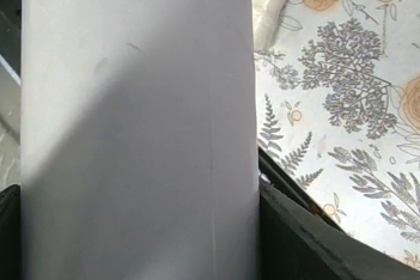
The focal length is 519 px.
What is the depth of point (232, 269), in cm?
11.4
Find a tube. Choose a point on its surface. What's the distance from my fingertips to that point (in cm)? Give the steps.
Where the fingertips would meet: at (140, 189), depth ≈ 14.9 cm
Tube: at (140, 72), depth ≈ 11.0 cm
Forward = object depth − fingertip depth = 11.0 − 14.9 = -3.9 cm
Right of the fingertips ≈ 0.0 cm
Down from the fingertips ≈ -3.0 cm
Straight-line distance = √(forward² + right² + down²) = √((-3.9)² + 0.0² + (-3.0)²) = 4.9 cm
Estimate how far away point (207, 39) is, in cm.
11.6
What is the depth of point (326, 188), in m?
0.380
